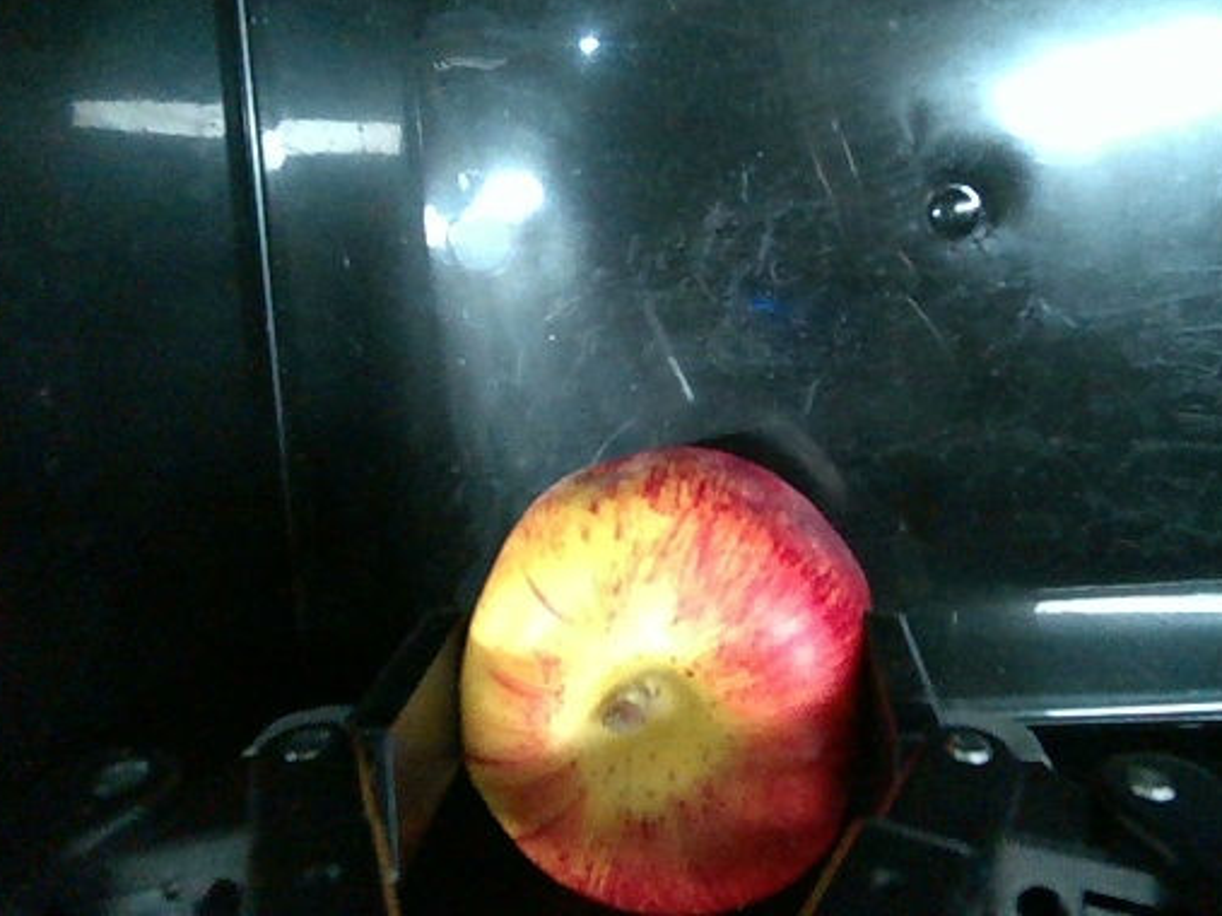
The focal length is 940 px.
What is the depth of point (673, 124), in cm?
19.4
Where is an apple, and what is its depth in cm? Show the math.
Pixel: (659, 673)
Edge pixels: (464, 663), (857, 695)
Apparent size = sqrt((857 - 464)^2 + (695 - 663)^2) = 394 px
Physical size: about 6.0 cm
Depth = focal length * physical size / apparent size = 940 * 6.0 / 394 = 14.3 cm
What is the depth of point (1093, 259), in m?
0.188
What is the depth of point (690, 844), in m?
0.134
